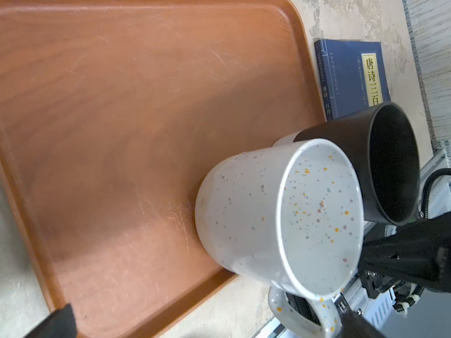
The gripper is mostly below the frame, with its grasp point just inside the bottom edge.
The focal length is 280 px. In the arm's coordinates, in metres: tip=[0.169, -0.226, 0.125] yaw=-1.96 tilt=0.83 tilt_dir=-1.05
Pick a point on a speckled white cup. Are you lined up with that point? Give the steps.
Speckled white cup: pixel (278, 211)
Going straight down, the gripper lands at: (109, 273)
Gap right in the image ≈ 0.058 m
Gap up in the image ≈ 0.038 m
Image right, in the arm's axes = (cos(yaw), sin(yaw)) = (cos(-1.96), sin(-1.96)) = (-0.379, -0.925)
Image up, in the arm's axes = (-sin(yaw), cos(yaw)) = (0.925, -0.379)
Move = gap right × image right + gap up × image up = 0.058 × (-0.379, -0.925) + 0.038 × (0.925, -0.379) = (0.013, -0.068) m
New position = tip + move = (0.169, -0.226) + (0.013, -0.068) = (0.182, -0.294) m
Distance to move = √(0.013² + (-0.068)²) = 0.069 m
Lined up (within 0.02 m)? 0.069 ≥ 0.02, so no
